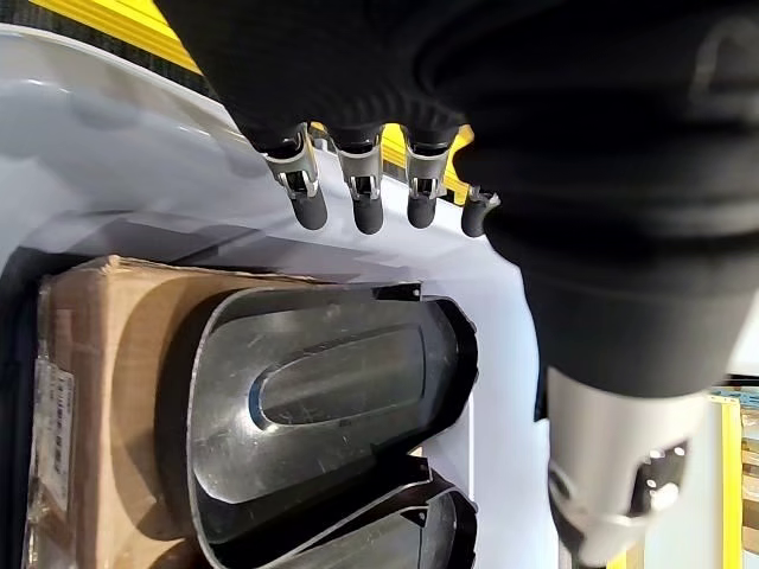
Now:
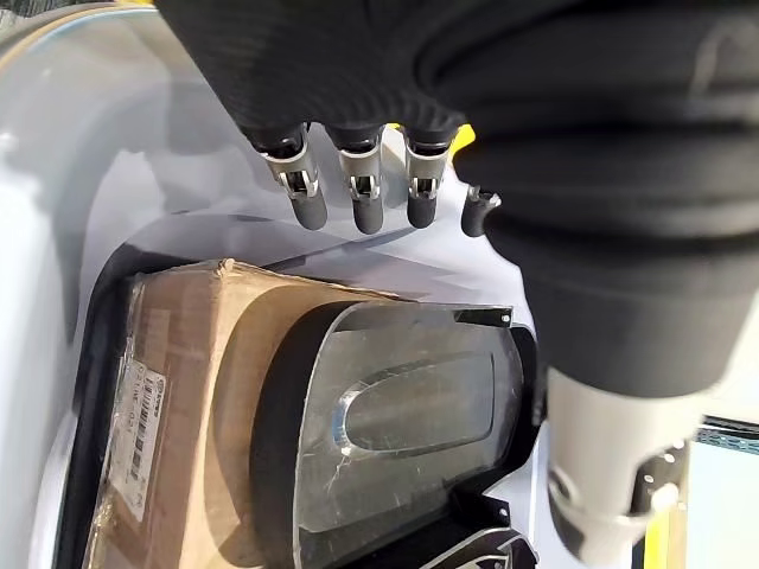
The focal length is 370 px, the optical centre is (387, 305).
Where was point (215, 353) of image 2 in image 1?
[109, 348]
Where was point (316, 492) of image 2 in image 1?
[233, 467]
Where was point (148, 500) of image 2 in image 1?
[70, 491]
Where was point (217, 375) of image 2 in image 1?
[114, 367]
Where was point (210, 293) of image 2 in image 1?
[98, 290]
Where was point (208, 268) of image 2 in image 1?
[95, 266]
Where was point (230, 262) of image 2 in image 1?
[115, 259]
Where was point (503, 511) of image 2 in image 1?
[422, 466]
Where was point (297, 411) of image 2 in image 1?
[185, 395]
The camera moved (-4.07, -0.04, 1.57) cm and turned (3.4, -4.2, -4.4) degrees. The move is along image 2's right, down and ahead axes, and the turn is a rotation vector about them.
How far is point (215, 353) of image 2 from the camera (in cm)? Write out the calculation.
In image 1: (109, 348)
Lens distortion: small
Without the rotation = (109, 348) rotated by (-3.4, 4.2, 4.4) degrees = (144, 348)
Shift in x = 144 - 215 = -71 px
Pixels from centre = 144 - 387 = -243 px
Depth = (focal length × move right - pixels from centre × move ahead) / shift = (370 × (-4.07) - (-243) × 1.57) / (-71) = (-1505.9 - (-381.51)) / (-71) = -1124.39 / (-71) = 15.8 cm
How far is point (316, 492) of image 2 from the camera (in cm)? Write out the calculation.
In image 1: (233, 467)
Lens distortion: small
Without the rotation = (233, 467) rotated by (-3.4, 4.2, 4.4) degrees = (248, 477)
Shift in x = 248 - 316 = -68 px
Pixels from centre = 248 - 387 = -139 px
Depth = (focal length × move right - pixels from centre × move ahead) / shift = (370 × (-4.07) - (-139) × 1.57) / (-68) = (-1505.9 - (-218.23)) / (-68) = -1287.67 / (-68) = 18.9 cm
